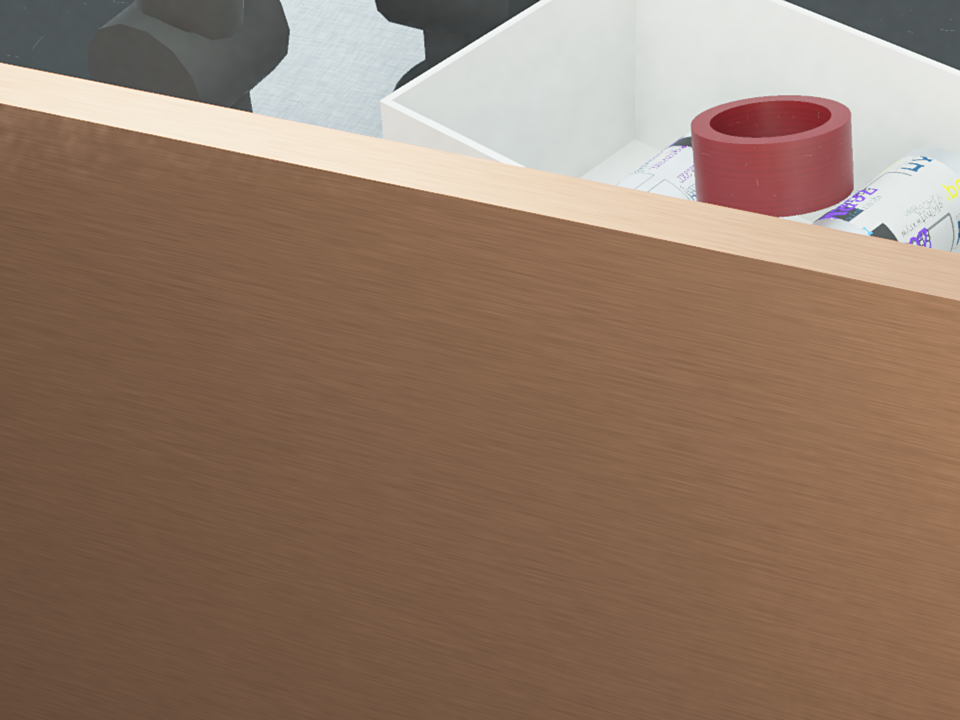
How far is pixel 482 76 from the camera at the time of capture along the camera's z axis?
1290 millimetres

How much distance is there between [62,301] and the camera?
25.92 inches

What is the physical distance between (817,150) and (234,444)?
0.584 m

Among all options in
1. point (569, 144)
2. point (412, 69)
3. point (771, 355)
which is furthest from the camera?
point (412, 69)

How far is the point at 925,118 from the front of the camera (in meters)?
1.257

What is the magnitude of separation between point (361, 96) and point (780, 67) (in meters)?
0.373

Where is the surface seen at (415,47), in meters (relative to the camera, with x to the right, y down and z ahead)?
(-0.054, -0.261, 1.589)

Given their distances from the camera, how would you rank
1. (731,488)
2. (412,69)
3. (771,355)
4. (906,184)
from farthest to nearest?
(412,69) > (906,184) > (731,488) > (771,355)

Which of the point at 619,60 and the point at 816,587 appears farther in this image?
the point at 619,60

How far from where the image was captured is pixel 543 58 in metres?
1.334

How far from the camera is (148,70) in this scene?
50.57 inches

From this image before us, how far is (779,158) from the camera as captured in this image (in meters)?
1.150

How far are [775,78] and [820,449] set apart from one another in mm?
805

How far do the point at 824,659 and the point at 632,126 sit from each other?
0.879 metres

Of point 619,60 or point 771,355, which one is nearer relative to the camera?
point 771,355

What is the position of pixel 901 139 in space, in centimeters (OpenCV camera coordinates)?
(28.4, -14.9, 128.1)

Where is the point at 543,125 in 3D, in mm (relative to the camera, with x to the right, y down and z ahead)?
(46, -169, 1370)

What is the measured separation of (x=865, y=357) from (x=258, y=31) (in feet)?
2.798

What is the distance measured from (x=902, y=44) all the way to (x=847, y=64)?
171.3 centimetres

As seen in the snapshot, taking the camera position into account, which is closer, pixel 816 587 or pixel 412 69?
pixel 816 587

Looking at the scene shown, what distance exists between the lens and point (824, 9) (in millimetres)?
3005

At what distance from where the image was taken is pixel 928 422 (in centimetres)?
54.4

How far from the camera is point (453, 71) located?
1.264 metres
